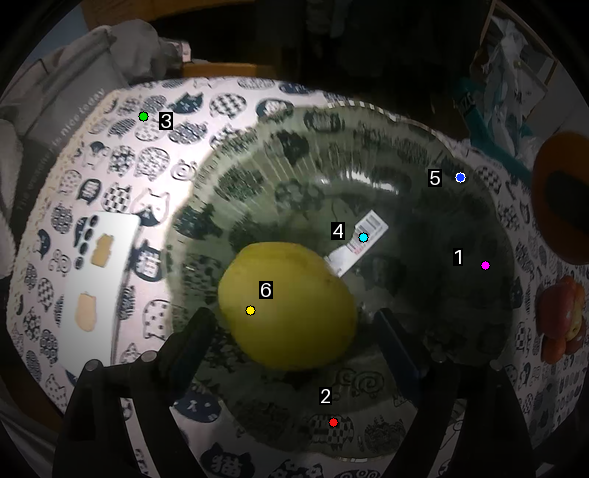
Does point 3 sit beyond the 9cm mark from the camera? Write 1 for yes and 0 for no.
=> 1
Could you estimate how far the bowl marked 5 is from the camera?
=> 14.4cm.
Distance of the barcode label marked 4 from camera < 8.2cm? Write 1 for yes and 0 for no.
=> 0
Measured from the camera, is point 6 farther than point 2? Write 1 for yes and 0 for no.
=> 0
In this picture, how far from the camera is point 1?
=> 15.2cm.
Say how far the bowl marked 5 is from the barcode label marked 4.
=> 10.3cm.
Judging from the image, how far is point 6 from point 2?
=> 11.2cm.
